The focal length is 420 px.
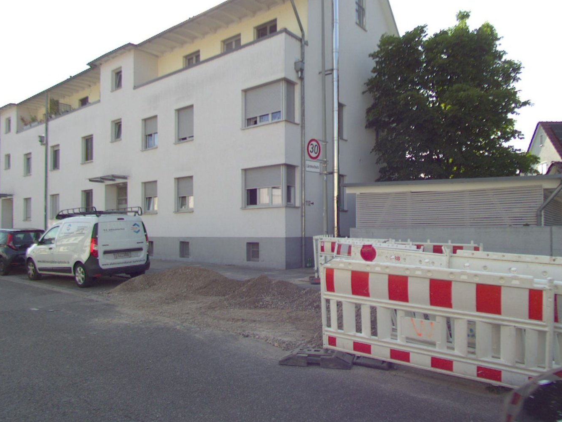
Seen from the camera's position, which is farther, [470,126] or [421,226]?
[470,126]

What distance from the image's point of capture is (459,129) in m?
14.6

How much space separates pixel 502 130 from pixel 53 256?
53.0ft

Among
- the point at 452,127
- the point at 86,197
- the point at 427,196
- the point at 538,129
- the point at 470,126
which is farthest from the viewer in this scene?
the point at 538,129

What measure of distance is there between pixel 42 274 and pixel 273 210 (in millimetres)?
6879

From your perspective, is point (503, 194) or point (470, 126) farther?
point (470, 126)

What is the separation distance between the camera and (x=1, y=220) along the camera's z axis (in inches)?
1160

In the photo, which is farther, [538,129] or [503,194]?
[538,129]

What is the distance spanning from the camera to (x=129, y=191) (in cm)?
1924

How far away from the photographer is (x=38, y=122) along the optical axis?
95.0 feet

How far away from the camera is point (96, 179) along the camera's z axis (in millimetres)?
20421

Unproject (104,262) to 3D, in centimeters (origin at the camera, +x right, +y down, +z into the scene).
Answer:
(-430, 123, 1035)

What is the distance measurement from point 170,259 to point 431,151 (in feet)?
37.2

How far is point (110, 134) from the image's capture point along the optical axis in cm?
2052

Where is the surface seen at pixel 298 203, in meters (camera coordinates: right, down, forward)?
(0.60, -0.22, 14.02)

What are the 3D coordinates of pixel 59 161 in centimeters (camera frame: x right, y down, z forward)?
(-1230, -267, 2381)

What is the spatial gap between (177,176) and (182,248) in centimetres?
285

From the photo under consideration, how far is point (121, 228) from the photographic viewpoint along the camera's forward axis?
1081 centimetres

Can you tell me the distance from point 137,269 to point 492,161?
40.5 ft

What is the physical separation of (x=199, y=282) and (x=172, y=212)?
824cm

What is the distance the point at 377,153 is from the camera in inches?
736

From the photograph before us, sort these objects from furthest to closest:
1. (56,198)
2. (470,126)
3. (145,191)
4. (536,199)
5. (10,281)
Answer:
(56,198) > (145,191) > (470,126) > (10,281) > (536,199)

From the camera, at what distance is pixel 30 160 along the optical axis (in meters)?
26.5
